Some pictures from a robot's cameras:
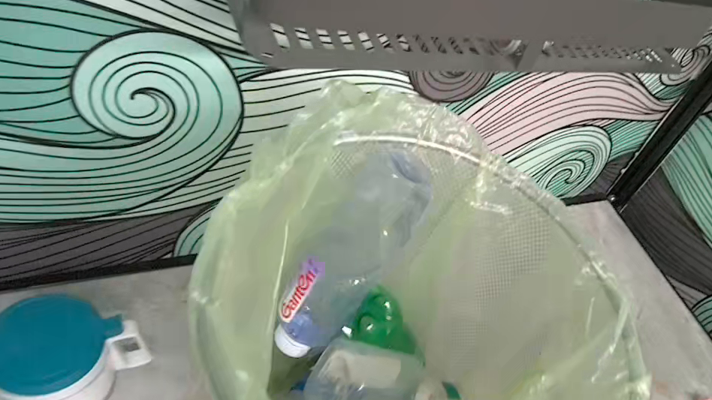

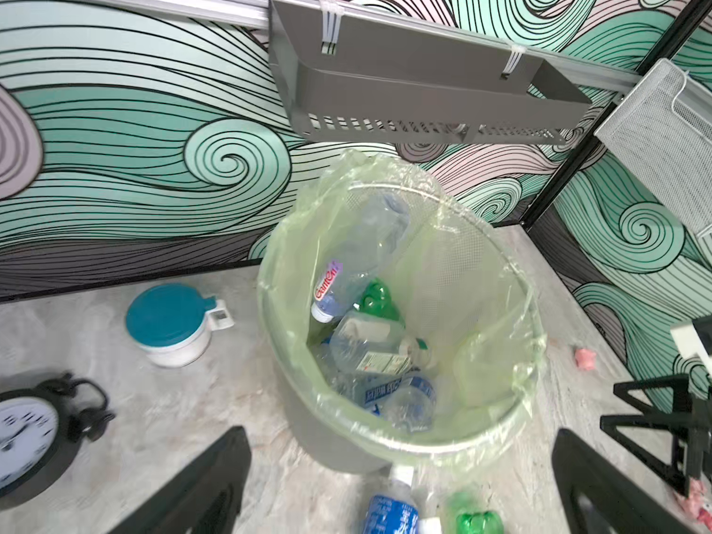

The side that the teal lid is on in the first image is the left.
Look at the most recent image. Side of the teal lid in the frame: left.
